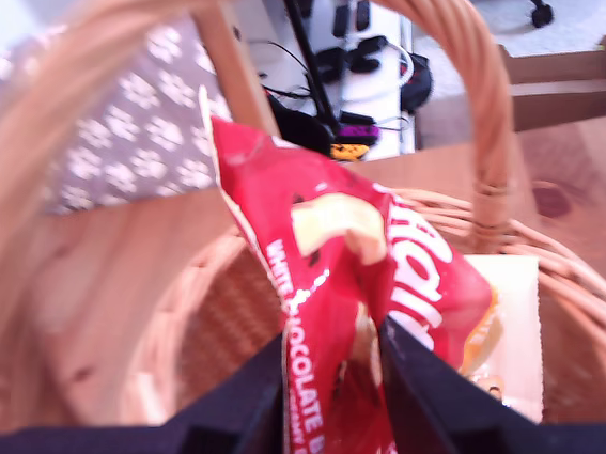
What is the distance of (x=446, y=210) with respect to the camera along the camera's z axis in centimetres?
22.8

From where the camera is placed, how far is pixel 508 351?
170mm

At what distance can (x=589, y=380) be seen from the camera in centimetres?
16.8

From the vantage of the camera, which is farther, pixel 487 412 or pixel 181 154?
pixel 181 154

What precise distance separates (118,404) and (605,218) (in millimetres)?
372

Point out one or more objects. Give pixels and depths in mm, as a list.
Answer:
- woven basket [596, 307]: 164 mm
- paw-print cushion [115, 124]: 487 mm

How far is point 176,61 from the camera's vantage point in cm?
42.8

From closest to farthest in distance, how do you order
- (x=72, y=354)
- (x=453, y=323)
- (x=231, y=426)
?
(x=231, y=426) < (x=453, y=323) < (x=72, y=354)

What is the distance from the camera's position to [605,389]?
15.6 cm

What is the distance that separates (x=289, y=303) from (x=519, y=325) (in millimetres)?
111

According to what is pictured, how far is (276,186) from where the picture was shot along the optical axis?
114mm

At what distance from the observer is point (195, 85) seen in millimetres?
439

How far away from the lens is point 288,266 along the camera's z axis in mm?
104

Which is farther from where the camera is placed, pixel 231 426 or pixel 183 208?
pixel 183 208

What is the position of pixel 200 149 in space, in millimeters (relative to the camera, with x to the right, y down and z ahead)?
(-101, -77, 483)

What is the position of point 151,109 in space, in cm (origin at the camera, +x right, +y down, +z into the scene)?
(-14.3, -11.1, 46.6)

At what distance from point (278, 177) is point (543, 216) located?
0.290 metres

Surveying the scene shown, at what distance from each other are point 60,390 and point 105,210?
0.722ft
